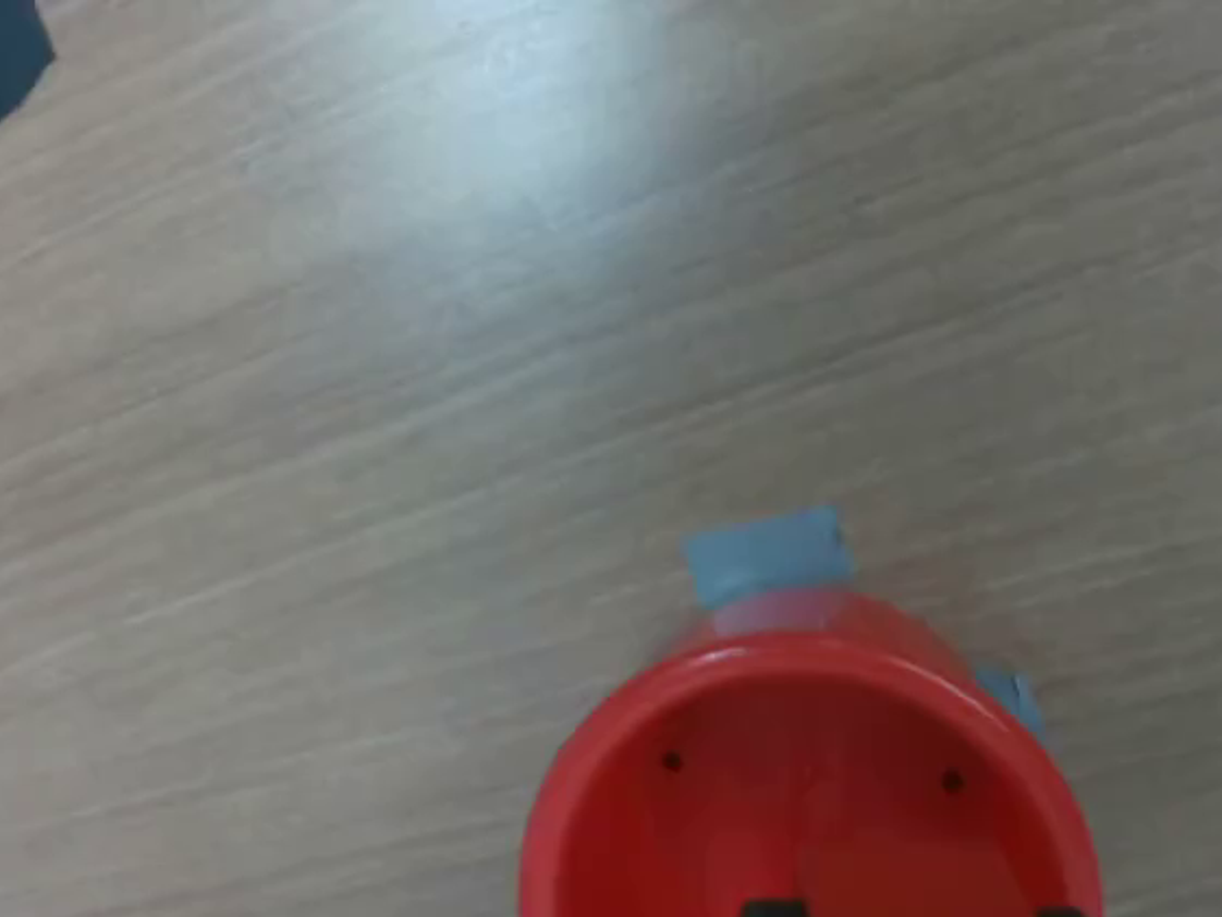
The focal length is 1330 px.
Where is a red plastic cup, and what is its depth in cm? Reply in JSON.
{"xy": [811, 752], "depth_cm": 28.5}
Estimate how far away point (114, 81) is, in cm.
28.6
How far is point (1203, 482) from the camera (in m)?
0.27
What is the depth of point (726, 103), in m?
0.27
